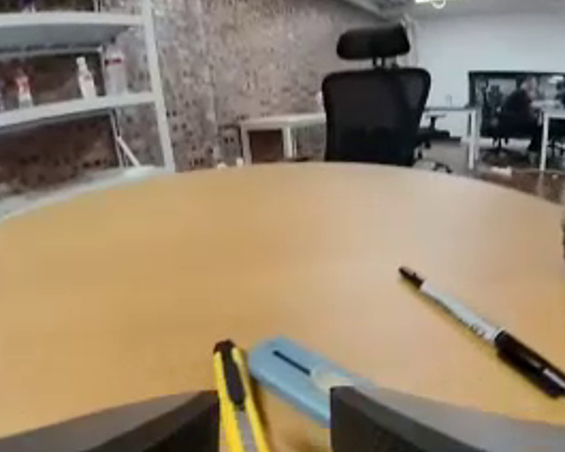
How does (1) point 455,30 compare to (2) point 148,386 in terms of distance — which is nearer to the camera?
(2) point 148,386

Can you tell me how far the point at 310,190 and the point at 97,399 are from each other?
414 mm

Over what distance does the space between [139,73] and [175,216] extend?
217.0 cm

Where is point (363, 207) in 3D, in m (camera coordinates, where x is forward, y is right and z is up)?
(0.415, 0.106, 0.024)

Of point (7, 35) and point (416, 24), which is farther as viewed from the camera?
point (416, 24)

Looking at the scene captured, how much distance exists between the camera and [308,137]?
3.86 meters

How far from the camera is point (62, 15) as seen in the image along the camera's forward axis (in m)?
1.14

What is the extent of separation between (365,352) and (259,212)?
289 millimetres

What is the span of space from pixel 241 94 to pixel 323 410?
322.0cm

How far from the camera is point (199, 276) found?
0.29 metres

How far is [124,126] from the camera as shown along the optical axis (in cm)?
208.5

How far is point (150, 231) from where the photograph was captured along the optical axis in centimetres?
40.8

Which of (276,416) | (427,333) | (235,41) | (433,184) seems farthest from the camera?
(235,41)

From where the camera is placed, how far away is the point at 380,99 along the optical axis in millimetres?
1372

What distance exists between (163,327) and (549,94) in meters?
6.03

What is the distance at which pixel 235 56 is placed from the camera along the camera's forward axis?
9.376ft

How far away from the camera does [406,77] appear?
128.0 centimetres

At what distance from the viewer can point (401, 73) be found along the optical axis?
4.216ft

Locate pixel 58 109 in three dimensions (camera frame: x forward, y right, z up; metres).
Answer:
(1.206, -0.991, 0.523)

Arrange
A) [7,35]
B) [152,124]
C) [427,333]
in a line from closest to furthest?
[427,333]
[7,35]
[152,124]

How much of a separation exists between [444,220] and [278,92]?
11.266 ft

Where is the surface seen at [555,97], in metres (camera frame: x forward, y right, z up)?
(3.941, 4.225, 1.996)

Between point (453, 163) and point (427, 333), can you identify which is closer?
point (427, 333)
